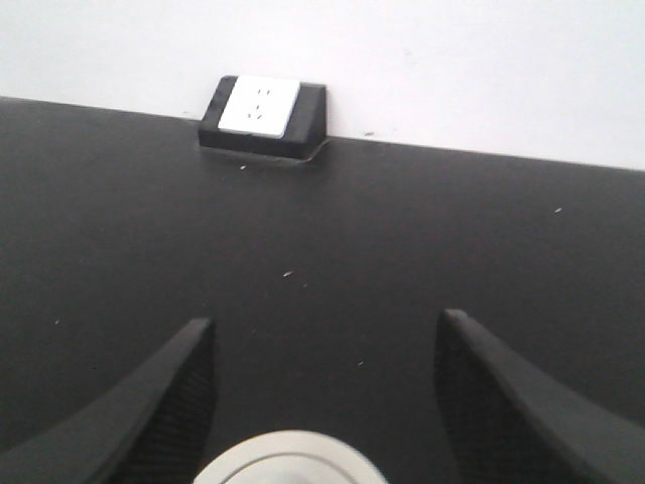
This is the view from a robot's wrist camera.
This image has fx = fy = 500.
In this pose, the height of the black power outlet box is 6 cm.
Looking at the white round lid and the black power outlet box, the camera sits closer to the white round lid.
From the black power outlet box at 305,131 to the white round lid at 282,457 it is 47 cm.
